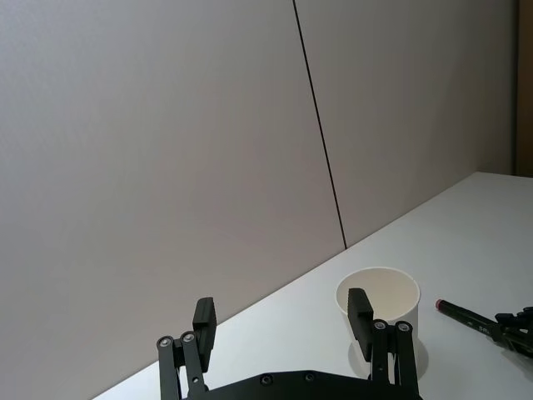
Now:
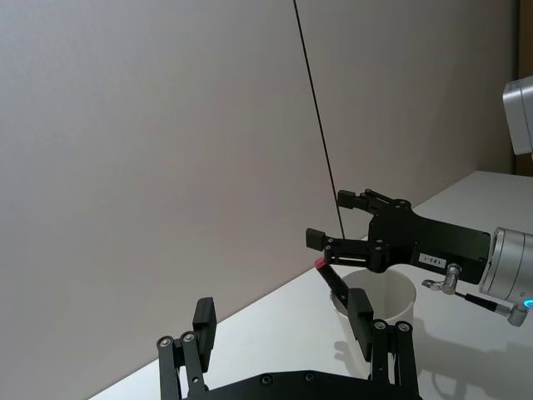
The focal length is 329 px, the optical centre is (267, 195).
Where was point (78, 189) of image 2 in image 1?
[80, 190]
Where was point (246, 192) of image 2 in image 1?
[247, 193]
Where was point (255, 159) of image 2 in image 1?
[256, 160]
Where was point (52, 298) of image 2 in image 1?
[54, 299]
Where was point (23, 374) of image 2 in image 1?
[26, 374]
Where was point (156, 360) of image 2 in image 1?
[157, 361]
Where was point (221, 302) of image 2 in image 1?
[221, 302]
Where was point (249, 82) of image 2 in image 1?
[250, 83]
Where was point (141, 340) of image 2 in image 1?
[142, 340]
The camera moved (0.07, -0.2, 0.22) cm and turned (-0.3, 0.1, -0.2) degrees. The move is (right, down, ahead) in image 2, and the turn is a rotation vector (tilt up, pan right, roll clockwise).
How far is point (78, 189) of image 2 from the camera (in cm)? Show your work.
Same point in image 1: (80, 190)
Lens distortion: small
Corrected for the turn = (80, 190) rotated by (0.3, -0.1, 0.2) degrees = (79, 188)
Parallax in x = 79 - 78 = 1 px, too small to triangulate
Depth ≈ 41.1 cm
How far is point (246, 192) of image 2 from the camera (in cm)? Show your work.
Same point in image 1: (247, 193)
Lens distortion: small
Corrected for the turn = (247, 193) rotated by (0.3, -0.1, 0.2) degrees = (246, 191)
Parallax in y = 191 - 192 = -1 px, too small to triangulate
Depth ≈ 52.5 cm
